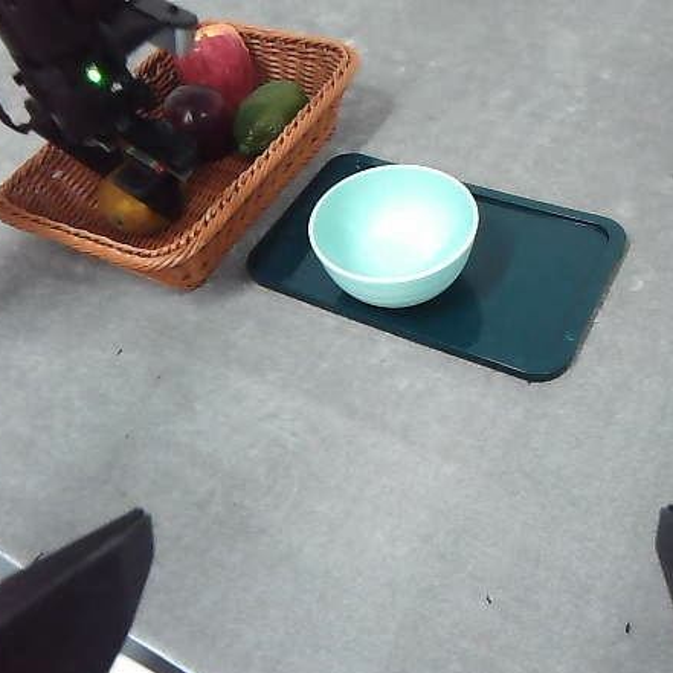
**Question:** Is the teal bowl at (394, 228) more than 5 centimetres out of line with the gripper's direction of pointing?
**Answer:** No.

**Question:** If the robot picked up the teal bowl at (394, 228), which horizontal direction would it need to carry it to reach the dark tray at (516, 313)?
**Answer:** right

